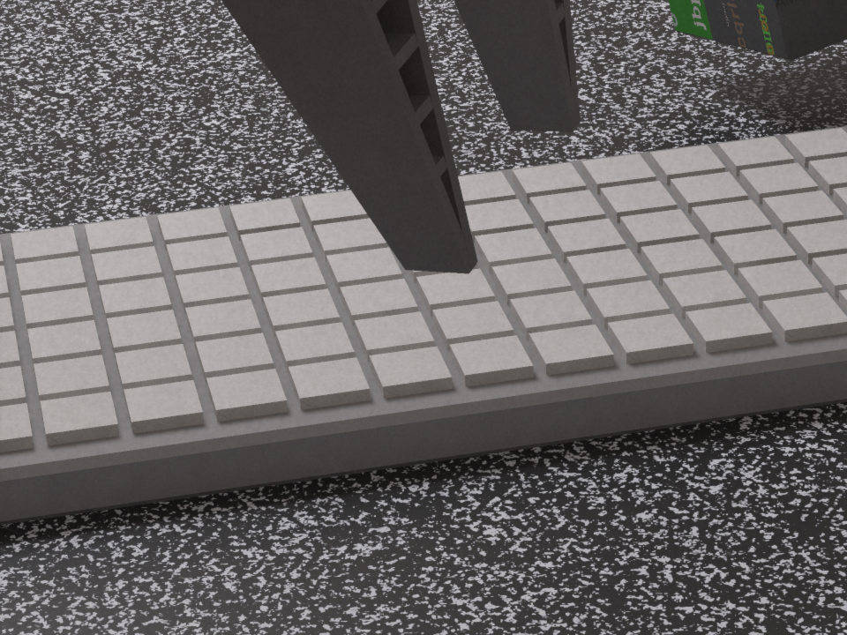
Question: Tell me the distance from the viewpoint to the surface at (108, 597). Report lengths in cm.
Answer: 56.0 cm

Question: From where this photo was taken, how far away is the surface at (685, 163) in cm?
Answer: 70.8 cm

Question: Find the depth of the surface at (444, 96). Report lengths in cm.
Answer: 80.5 cm

